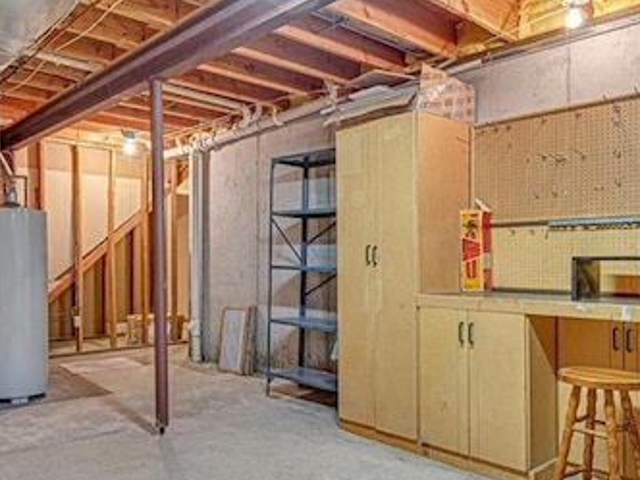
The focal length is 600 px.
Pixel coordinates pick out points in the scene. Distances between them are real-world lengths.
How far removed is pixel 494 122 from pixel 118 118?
4.22 m

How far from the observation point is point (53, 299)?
285 inches

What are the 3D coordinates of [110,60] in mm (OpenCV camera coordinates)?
(-1542, -1308, 4436)

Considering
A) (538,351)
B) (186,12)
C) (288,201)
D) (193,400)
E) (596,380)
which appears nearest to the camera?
(596,380)

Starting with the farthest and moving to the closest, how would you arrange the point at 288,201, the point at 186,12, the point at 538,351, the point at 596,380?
the point at 288,201 → the point at 186,12 → the point at 538,351 → the point at 596,380

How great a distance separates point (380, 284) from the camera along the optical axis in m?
3.75

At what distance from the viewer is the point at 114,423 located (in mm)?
4018

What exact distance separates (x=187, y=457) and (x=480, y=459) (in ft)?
5.25

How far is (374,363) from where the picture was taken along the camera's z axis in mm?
3753

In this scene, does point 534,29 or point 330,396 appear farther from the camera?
point 330,396

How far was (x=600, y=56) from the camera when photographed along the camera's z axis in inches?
137

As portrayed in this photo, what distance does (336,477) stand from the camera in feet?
10.0

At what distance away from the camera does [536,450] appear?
307 cm

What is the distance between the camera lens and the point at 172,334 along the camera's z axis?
25.7 feet

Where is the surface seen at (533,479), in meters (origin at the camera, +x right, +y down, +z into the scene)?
(1.04, 1.18, 2.98)

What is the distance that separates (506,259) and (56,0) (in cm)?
277

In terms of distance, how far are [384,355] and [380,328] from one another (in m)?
0.17

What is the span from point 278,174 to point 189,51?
232 cm

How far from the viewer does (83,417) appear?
4165mm

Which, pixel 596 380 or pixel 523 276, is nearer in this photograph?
pixel 596 380

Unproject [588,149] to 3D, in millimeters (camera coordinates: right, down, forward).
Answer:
(1432, -475, 3413)

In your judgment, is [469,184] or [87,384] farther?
[87,384]

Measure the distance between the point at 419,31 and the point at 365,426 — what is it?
252 centimetres
